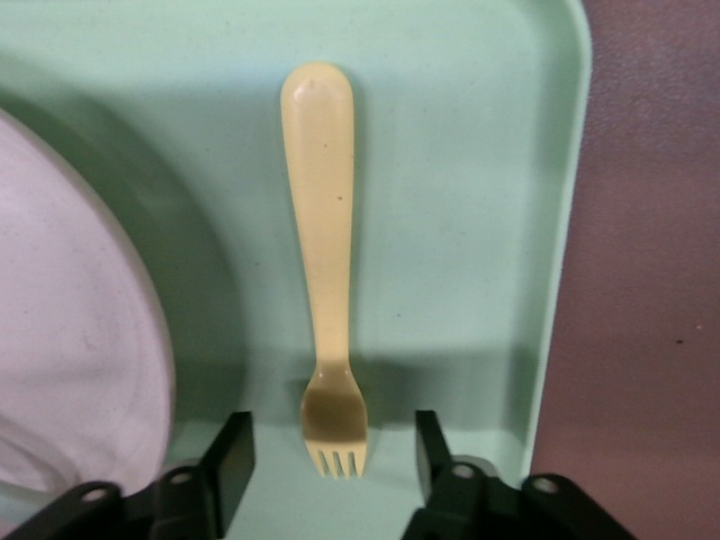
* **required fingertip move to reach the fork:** left by 0.1in, up by 2.4in, back by 0.5in
